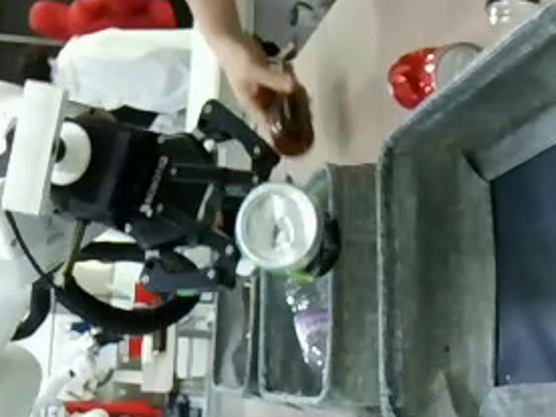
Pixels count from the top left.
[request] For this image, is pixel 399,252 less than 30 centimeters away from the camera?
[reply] No.
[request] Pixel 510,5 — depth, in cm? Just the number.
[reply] 43.0
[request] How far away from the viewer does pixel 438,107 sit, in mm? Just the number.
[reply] 475
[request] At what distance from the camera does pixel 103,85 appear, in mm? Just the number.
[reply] 4017
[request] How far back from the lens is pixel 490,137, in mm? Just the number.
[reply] 516
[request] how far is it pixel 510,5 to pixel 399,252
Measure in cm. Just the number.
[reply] 20.5
